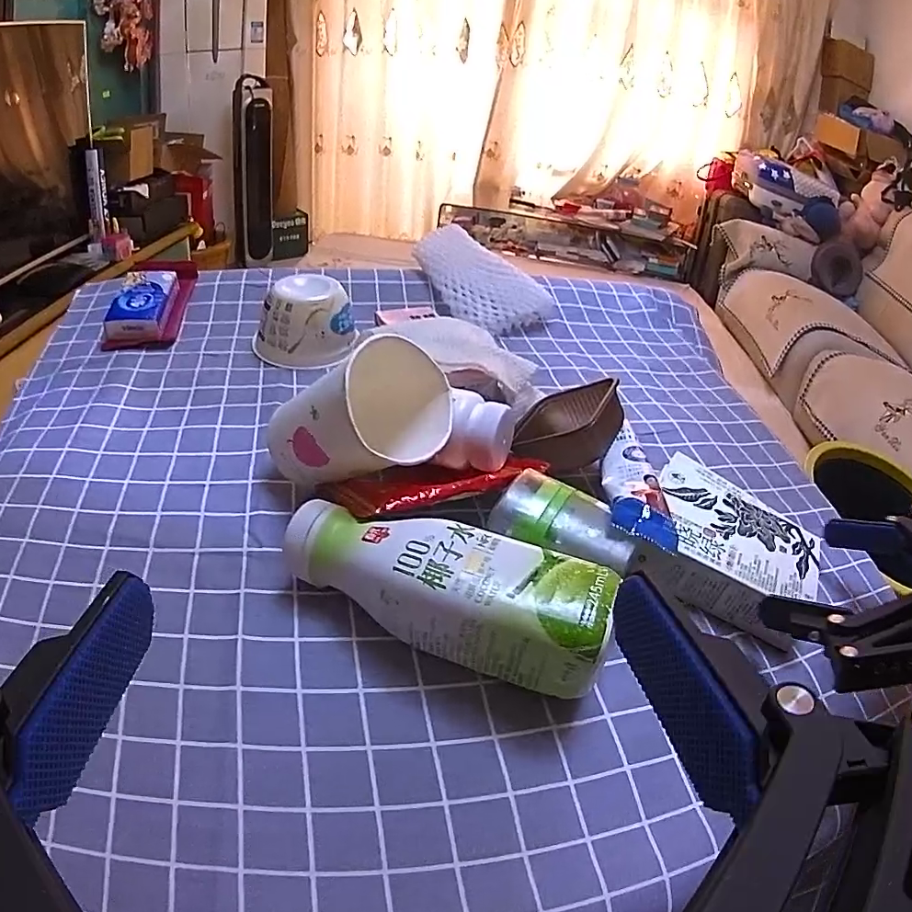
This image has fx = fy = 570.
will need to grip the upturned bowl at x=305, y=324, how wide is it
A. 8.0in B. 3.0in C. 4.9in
B
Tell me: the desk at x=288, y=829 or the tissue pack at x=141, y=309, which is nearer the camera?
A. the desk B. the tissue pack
A
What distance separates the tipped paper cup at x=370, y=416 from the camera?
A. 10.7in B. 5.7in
A
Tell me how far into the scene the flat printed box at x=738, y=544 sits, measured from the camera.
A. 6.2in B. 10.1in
B
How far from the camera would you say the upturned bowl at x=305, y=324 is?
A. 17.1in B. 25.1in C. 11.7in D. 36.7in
A
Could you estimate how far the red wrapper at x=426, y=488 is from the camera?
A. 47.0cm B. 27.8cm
B
